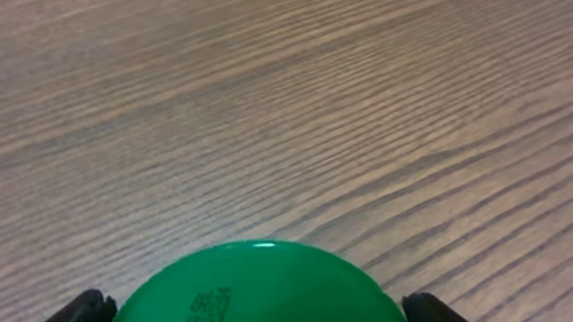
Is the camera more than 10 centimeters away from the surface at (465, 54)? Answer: yes
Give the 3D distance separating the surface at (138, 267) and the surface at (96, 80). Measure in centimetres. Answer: 10.5 centimeters
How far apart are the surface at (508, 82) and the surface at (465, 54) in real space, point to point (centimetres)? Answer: 2.7 centimeters
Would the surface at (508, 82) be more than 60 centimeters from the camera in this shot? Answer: no
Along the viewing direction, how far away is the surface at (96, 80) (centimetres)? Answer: 22.5 centimeters
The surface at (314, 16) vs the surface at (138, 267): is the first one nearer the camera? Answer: no
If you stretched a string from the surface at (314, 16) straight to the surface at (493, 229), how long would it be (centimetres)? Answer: 14.9 centimeters
